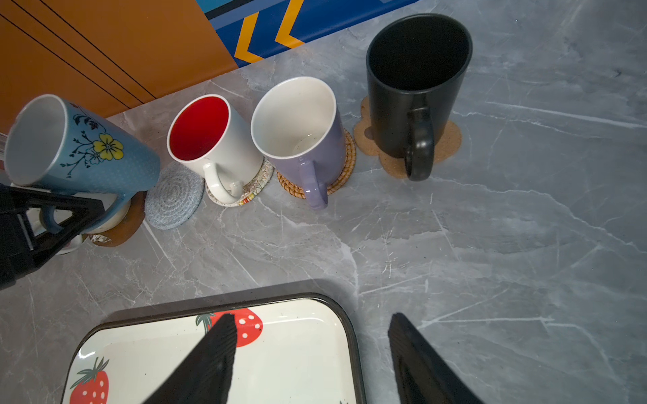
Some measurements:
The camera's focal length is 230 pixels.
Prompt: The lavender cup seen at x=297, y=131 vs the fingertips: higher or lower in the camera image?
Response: The lavender cup seen at x=297, y=131 is higher in the camera image.

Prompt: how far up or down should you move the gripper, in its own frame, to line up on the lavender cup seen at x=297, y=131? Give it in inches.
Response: The gripper's vertical error to the lavender cup seen at x=297, y=131, expressed in its own frame, is 1.1 in up.

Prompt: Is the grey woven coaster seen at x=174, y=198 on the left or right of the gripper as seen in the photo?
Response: Left.

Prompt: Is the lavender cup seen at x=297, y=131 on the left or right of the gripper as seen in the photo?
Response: Left.

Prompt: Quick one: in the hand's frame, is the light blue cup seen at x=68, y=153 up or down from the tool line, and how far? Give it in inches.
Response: The up/down offset of the light blue cup seen at x=68, y=153 from the tool axis, in gripper coordinates, is 1.2 in up.

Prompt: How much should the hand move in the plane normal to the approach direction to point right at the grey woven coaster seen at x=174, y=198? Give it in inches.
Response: Move the gripper 8.2 in left and 2.7 in down.

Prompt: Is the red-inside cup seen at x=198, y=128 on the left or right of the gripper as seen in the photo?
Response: Left.

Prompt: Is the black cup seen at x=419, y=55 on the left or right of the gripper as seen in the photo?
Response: Right.

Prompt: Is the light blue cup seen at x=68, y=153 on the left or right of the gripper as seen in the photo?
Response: Left.

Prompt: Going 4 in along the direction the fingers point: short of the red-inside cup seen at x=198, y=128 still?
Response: Yes

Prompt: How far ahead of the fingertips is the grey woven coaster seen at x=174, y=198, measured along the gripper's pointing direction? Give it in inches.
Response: Still 9.5 in.

